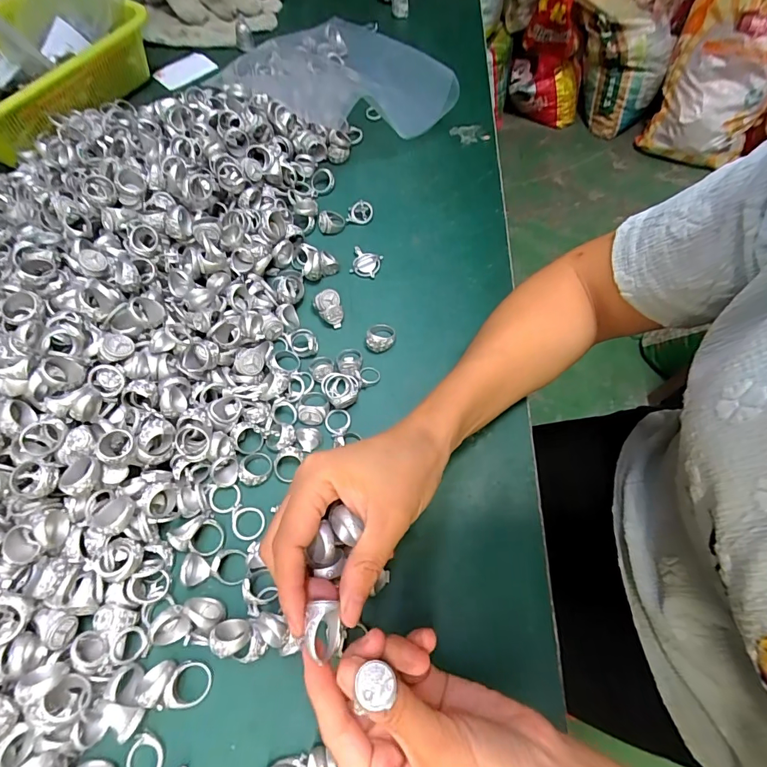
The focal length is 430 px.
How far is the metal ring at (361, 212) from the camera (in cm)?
44.1
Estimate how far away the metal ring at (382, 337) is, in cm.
37.6
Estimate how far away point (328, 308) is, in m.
0.38
